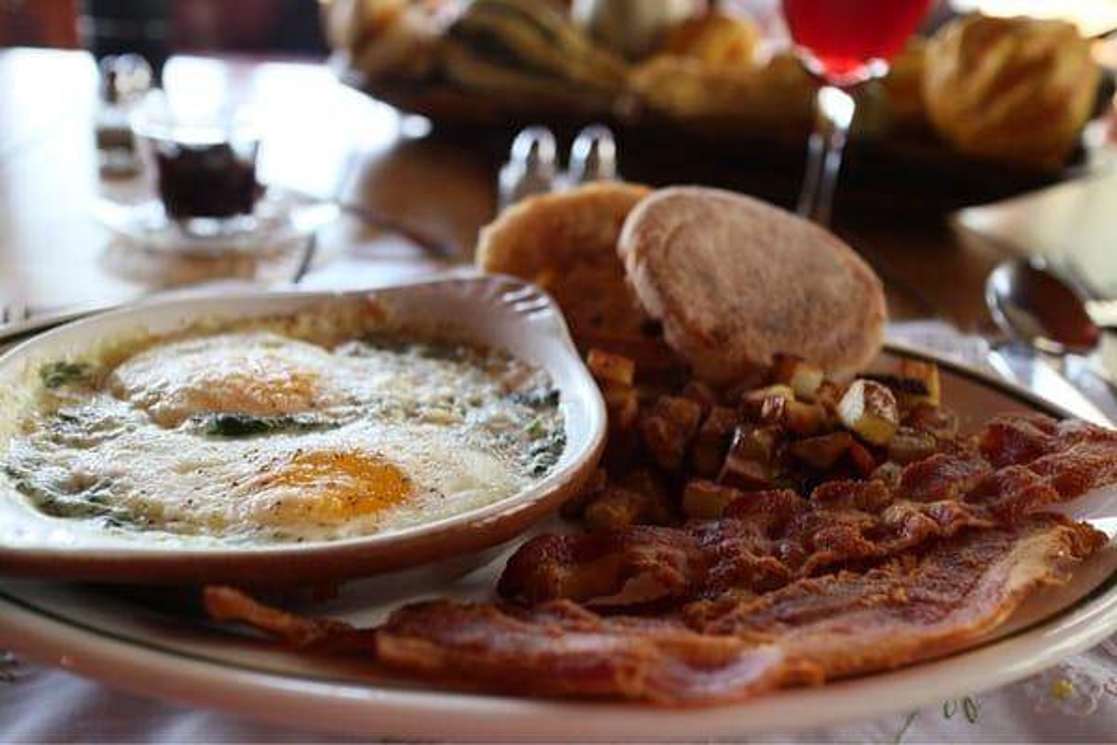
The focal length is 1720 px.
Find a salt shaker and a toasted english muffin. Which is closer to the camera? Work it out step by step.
Salt shaker: pixel (118, 112), depth: about 98.9 cm
Toasted english muffin: pixel (749, 284), depth: about 66.7 cm
Compare the depths: 66.7 < 98.9
Closer to the camera: toasted english muffin
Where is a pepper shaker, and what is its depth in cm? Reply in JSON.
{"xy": [529, 166], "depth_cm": 91.0}
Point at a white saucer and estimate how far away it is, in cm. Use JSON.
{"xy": [215, 233], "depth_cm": 85.5}
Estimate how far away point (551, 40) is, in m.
1.021
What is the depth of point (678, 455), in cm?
62.0
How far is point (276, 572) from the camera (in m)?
0.519
